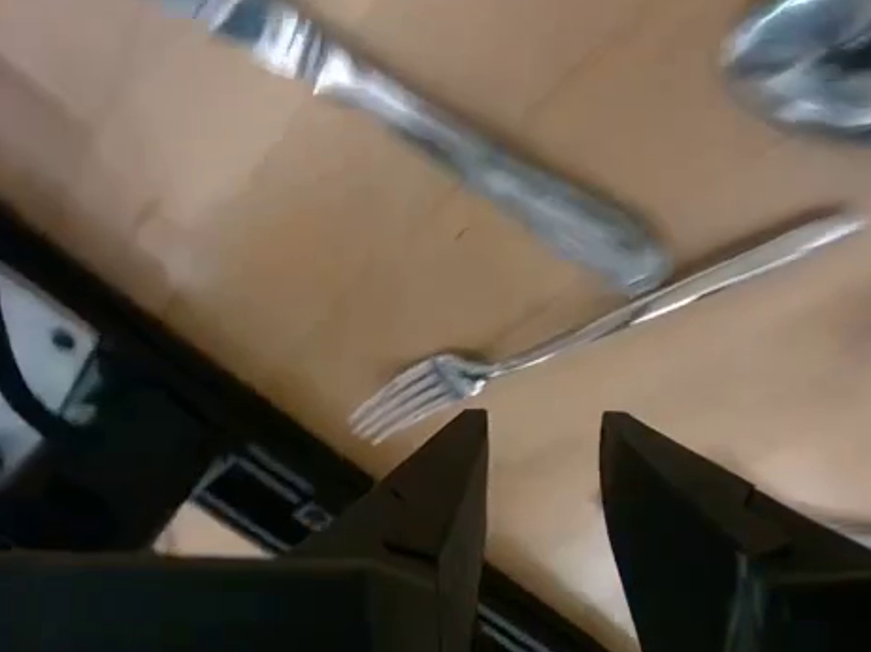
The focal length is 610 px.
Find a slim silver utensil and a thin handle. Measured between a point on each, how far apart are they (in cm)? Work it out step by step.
Slim silver utensil: pixel (579, 221), depth ≈ 18.0 cm
Thin handle: pixel (822, 232), depth ≈ 16.4 cm
Offset in the image plane ≈ 6.4 cm
Depth offset = 18.0 - 16.4 = 1.6 cm
Total distance = √(offset in the image plane² + depth offset²) = √(6.4² + 1.6²) = 6.6 cm
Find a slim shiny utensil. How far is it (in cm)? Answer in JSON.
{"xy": [445, 377], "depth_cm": 23.4}
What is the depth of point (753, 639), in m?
0.056
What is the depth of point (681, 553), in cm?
6.9
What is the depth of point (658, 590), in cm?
7.7
